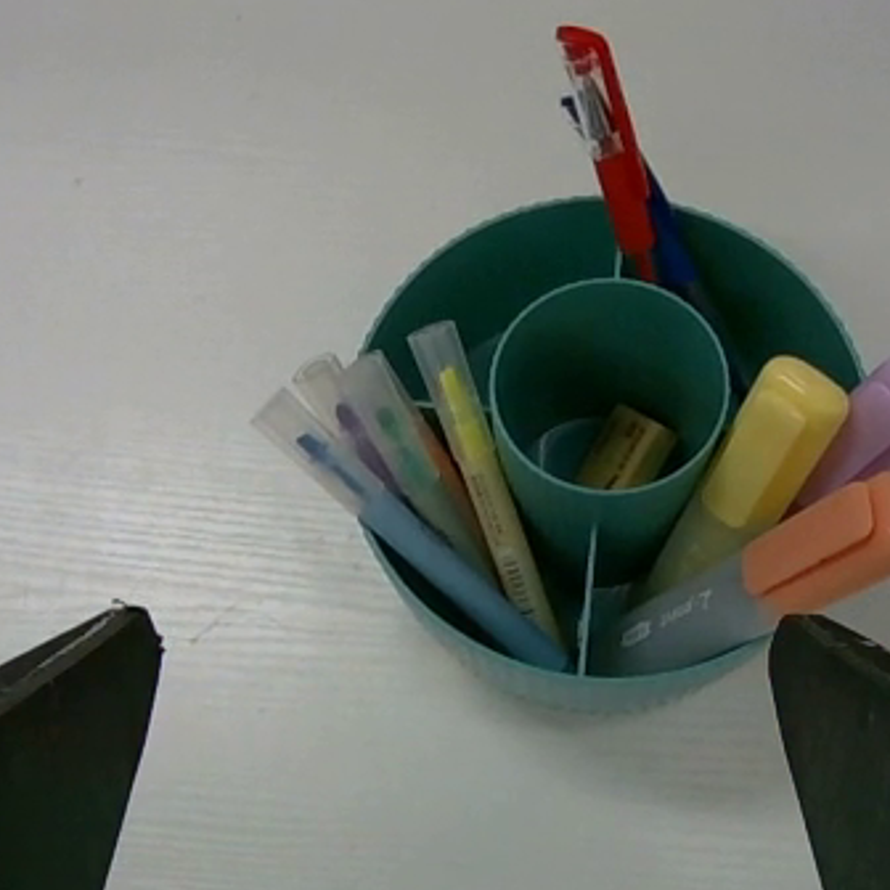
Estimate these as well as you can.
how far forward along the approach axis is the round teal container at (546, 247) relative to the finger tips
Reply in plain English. 19.7cm or so.
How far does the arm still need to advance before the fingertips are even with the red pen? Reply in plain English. Still 17.9cm.
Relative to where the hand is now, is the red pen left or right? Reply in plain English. Should be right.
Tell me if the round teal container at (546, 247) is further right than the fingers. Yes.
